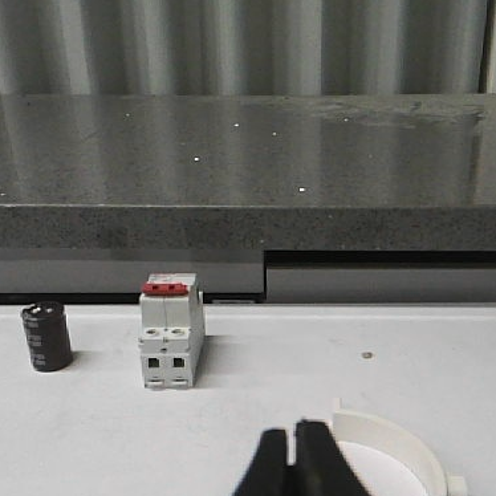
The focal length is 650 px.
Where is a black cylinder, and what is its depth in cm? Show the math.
Position in the image: (44, 318)
Opposite edges: (40, 302), (54, 370)
Size in pixels = √((54 − 40)² + (370 − 302)²) = 69 px
Real size ≈ 5.2 cm
Distance = focal length × real size ÷ size in pixels = 650 × 5.2 ÷ 69 = 49.0 cm
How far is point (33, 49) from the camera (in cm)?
107.4
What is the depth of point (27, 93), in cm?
109.0
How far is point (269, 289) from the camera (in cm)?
59.2
